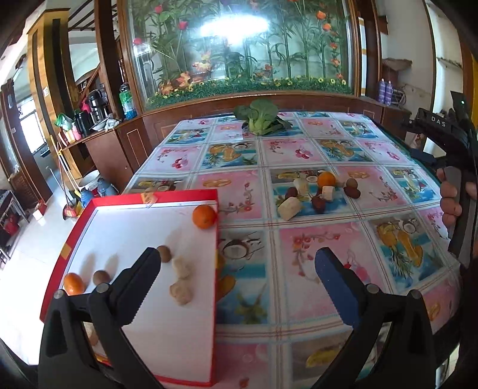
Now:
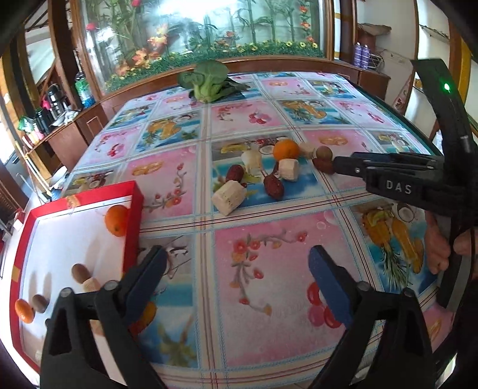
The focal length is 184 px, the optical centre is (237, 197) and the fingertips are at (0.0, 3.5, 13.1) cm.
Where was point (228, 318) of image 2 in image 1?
[291, 285]
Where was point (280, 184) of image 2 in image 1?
[323, 203]
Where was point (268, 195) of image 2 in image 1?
[314, 210]
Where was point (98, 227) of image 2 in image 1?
[179, 221]
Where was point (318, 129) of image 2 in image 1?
[347, 165]
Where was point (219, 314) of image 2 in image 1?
[285, 283]
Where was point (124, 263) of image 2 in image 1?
[216, 247]
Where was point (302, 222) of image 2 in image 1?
[337, 228]
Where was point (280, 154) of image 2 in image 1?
[323, 182]
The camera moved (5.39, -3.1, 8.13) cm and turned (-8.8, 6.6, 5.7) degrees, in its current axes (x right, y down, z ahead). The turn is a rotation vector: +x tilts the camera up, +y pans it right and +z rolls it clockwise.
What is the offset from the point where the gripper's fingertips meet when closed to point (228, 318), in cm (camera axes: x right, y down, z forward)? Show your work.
Match in image 1: (291, 285)
Lens distortion: too large to triangulate
Depth: about 12.2 cm
Right of the camera: about -0.7 cm
Down from the camera: about 9.5 cm
Offset = (right, down, depth) - fingertips = (-0.7, 9.5, 12.2) - (0.0, 3.5, 13.1) = (-0.7, 6.0, -0.9) cm
Would closing now pinch that exact spot? no
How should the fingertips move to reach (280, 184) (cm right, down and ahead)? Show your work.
Match in image 1: (323, 203)
Lens distortion: too large to triangulate
Depth: about 18.9 cm
Right of the camera: about 4.6 cm
Down from the camera: about -1.3 cm
Offset = (right, down, depth) - fingertips = (4.6, -1.3, 18.9) - (0.0, 3.5, 13.1) = (4.6, -4.8, 5.8) cm
Would closing now pinch that exact spot? no
